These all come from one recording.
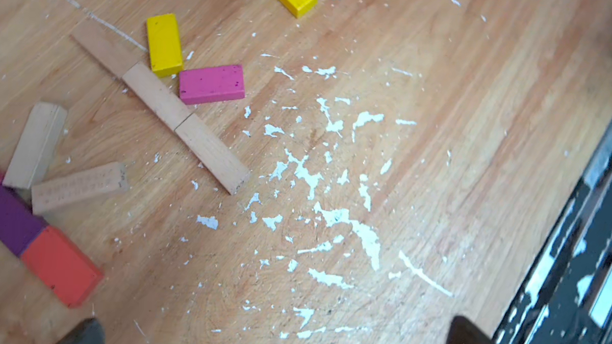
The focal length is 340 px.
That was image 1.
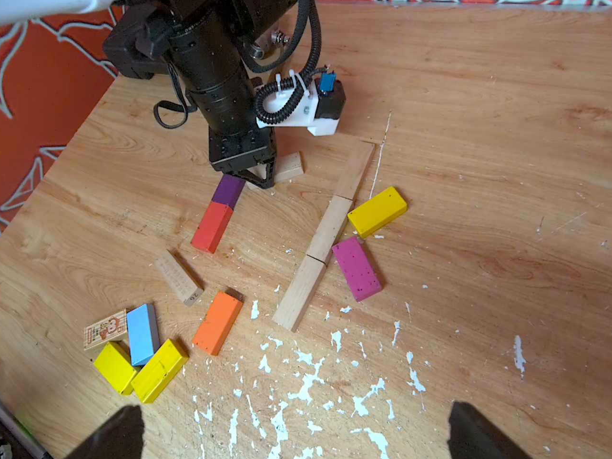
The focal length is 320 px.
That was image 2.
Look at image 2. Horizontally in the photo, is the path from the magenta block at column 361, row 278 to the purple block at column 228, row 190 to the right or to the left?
left

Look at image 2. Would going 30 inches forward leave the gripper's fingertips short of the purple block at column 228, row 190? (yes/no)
no

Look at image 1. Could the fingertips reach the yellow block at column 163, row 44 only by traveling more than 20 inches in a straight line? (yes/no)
no

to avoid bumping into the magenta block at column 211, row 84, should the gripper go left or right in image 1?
right

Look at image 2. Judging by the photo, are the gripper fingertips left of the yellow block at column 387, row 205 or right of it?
left

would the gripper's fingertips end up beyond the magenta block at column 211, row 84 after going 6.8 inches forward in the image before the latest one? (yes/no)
no

